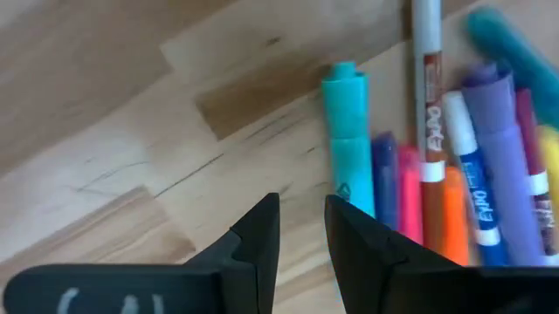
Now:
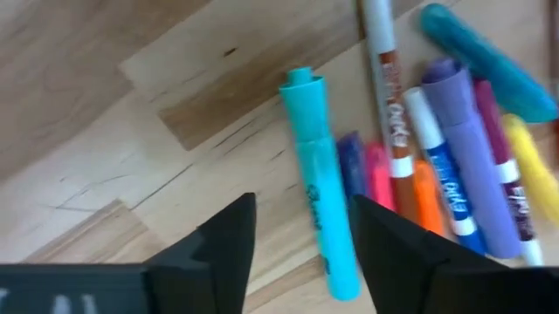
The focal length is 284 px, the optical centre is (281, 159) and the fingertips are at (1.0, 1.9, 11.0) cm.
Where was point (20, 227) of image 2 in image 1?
[41, 207]
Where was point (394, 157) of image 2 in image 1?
[426, 161]
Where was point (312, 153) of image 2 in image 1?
[347, 150]
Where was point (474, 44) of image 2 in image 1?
[521, 51]
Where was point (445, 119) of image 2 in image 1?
[481, 125]
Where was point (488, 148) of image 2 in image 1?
[522, 159]
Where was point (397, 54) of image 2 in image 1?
[441, 56]
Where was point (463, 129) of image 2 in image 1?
[499, 137]
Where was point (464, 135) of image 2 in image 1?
[499, 143]
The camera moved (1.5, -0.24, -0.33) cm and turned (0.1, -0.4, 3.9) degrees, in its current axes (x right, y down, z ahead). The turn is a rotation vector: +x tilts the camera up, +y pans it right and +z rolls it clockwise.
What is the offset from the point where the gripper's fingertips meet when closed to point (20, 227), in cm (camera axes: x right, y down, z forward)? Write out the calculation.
In image 1: (41, 207)
Lens distortion: small
Corrected for the turn = (41, 207) rotated by (-0.1, 0.4, -3.9) degrees = (48, 223)
Parallax in x = 48 - 20 = 28 px
Pixels from centre = 48 - 281 = -233 px
Depth = (focal length * move right - pixels from centre * move ahead) / parallax = (284 * 1.5 - (-233) * (-0.33)) / 28 = (426 - 76.89) / 28 = 349.11 / 28 = 12.5 cm
Right of the camera = (x - centre x) * depth / focal length = (20 - 281) * 12.5 / 284 = -11.5 cm
Down from the camera = (y - centre y) * depth / focal length = (227 - 159) * 12.5 / 284 = 3.0 cm
From the fingertips = (right, down, depth) - fingertips = (-11.5, 3.0, 12.5) - (1.0, 1.9, 11.0) = (-12.5, 1.1, 1.5) cm
Between the fingers? no
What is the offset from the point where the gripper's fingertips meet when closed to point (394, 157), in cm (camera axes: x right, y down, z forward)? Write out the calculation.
In image 1: (426, 161)
Lens distortion: small
Corrected for the turn = (426, 161) rotated by (-0.1, 0.4, -3.9) degrees = (428, 152)
Parallax in x = 428 - 394 = 34 px
Pixels from centre = 428 - 281 = 147 px
Depth = (focal length * move right - pixels from centre * move ahead) / parallax = (284 * 1.5 - 147 * (-0.33)) / 34 = (426 - (-48.51)) / 34 = 474.51 / 34 = 14.0 cm
Right of the camera = (x - centre x) * depth / focal length = (394 - 281) * 14.0 / 284 = 5.6 cm
Down from the camera = (y - centre y) * depth / focal length = (157 - 159) * 14.0 / 284 = -0.1 cm
From the fingertips = (right, down, depth) - fingertips = (5.6, -0.1, 14.0) - (1.0, 1.9, 11.0) = (4.6, -2.0, 3.0) cm
Between the fingers? no
